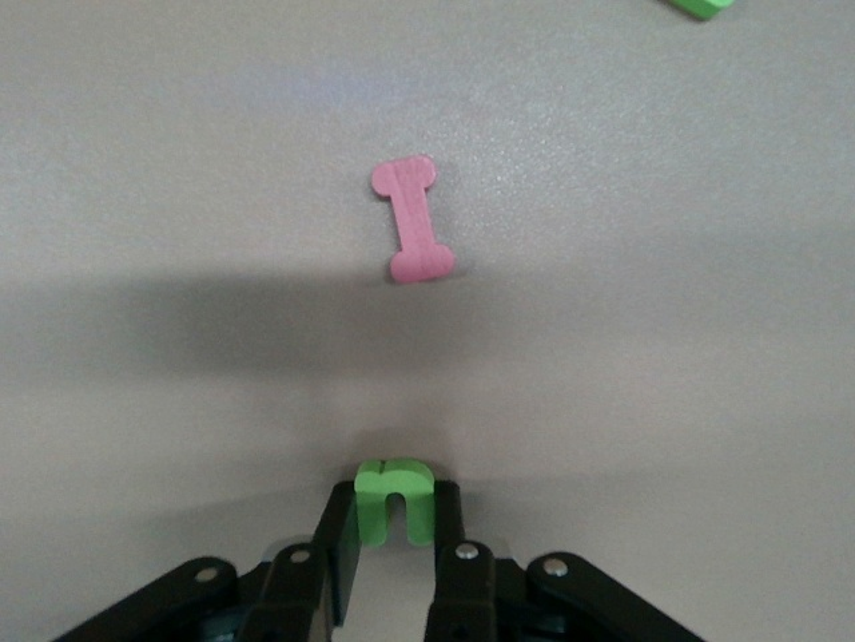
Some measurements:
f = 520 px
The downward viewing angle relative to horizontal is 81°.
